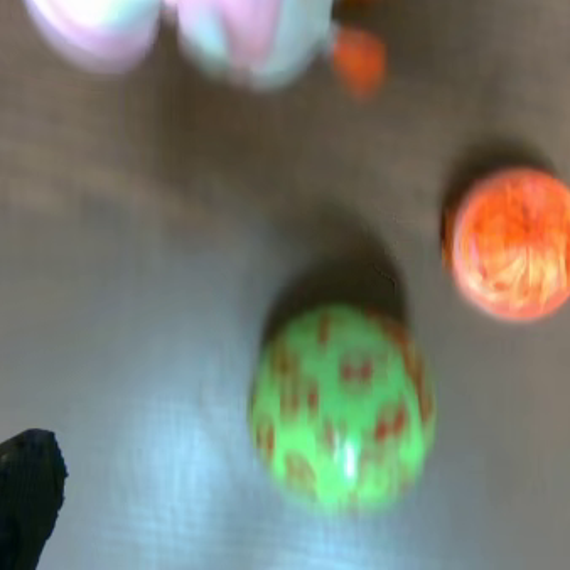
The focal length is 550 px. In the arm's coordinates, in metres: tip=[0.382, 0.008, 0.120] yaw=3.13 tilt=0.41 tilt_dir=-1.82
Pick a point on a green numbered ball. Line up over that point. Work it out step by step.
Green numbered ball: at (343, 398)
Where the gripper would land: (281, 359)
Error right in the image ~ 0.017 m
Error up in the image ~ -0.009 m
Image right, in the arm's axes = (cos(yaw), sin(yaw)) = (cos(3.13), sin(3.13)) = (-1.000, 0.012)
Image up, in the arm's axes = (-sin(yaw), cos(yaw)) = (-0.012, -1.000)
Move = error right * image right + error up * image up = 0.017 * (-1.000, 0.012) + (-0.009) * (-0.012, -1.000) = (-0.017, 0.009) m
Target = tip + move = (0.382, 0.008) + (-0.017, 0.009) = (0.365, 0.017) m
Length of the move = sqrt((-0.017)**2 + 0.009**2) = 0.019 m
Lined up before the move (within 0.02 m)? 0.019 < 0.02, so yes
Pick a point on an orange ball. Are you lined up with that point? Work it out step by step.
Orange ball: at (515, 226)
Where the gripper would land: (281, 359)
Error right in the image ~ 0.086 m
Error up in the image ~ 0.044 m
Image right, in the arm's axes = (cos(yaw), sin(yaw)) = (cos(3.13), sin(3.13)) = (-1.000, 0.012)
Image up, in the arm's axes = (-sin(yaw), cos(yaw)) = (-0.012, -1.000)
Move = error right * image right + error up * image up = 0.086 * (-1.000, 0.012) + 0.044 * (-0.012, -1.000) = (-0.087, -0.043) m
Target = tip + move = (0.382, 0.008) + (-0.087, -0.043) = (0.295, -0.035) m
Length of the move = sqrt((-0.087)**2 + (-0.043)**2) = 0.097 m
Lined up (within 0.02 m)? 0.097 >= 0.02, so no
